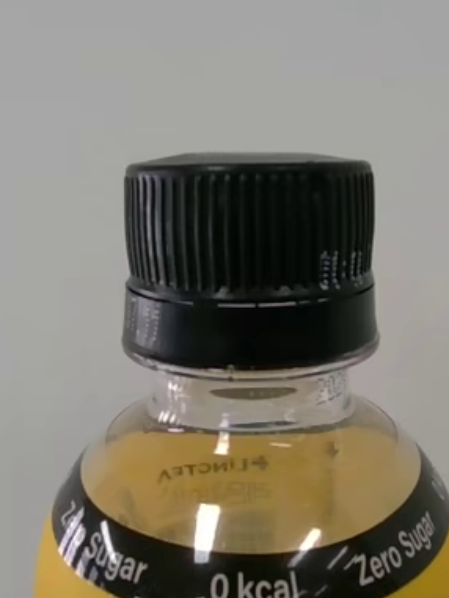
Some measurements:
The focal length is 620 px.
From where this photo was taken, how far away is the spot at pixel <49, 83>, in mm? 258 millimetres
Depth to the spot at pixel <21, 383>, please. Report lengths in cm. 28.1 centimetres
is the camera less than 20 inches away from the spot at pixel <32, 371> Yes
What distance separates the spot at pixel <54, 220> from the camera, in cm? 26.3 centimetres
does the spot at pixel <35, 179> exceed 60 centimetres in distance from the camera No
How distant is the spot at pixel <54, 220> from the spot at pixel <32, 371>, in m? 0.068 metres
